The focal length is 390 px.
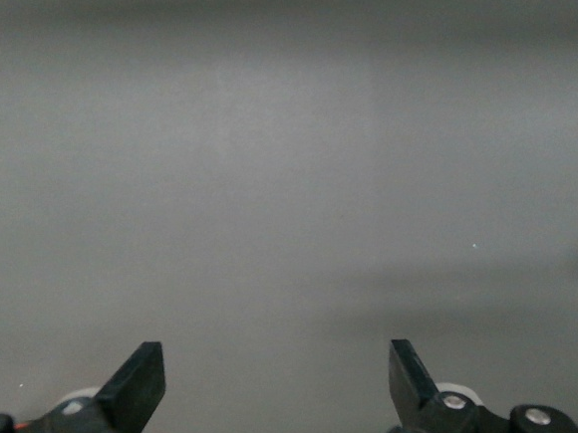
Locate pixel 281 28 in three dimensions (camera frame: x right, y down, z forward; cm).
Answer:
(-1.0, -25.8, 53.0)

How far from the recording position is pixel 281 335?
1.876ft

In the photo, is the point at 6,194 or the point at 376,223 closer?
the point at 376,223

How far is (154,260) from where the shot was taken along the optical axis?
57.8 centimetres

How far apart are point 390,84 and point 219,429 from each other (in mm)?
572

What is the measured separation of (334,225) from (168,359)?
1.067ft

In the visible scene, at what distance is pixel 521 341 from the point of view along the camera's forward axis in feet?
1.773

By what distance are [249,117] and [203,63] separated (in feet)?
0.326

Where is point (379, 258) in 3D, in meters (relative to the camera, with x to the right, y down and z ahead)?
(0.129, 0.060, 0.548)

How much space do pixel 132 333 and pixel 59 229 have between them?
0.628 feet

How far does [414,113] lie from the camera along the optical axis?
0.525m

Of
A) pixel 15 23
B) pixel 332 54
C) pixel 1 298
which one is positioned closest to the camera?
pixel 332 54

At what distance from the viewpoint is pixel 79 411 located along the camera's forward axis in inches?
4.14

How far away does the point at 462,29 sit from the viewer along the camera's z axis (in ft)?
1.667

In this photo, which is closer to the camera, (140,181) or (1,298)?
(140,181)

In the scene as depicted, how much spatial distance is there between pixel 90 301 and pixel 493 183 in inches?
24.26

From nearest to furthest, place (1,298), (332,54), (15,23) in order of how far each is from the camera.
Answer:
(332,54) → (15,23) → (1,298)

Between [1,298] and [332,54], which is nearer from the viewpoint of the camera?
[332,54]

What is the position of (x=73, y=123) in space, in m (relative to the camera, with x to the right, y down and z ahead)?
(-0.313, -0.135, 0.569)

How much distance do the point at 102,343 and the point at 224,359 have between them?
0.192 meters

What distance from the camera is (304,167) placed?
1.789 feet

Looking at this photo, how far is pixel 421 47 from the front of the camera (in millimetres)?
516

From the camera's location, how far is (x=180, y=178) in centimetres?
56.3
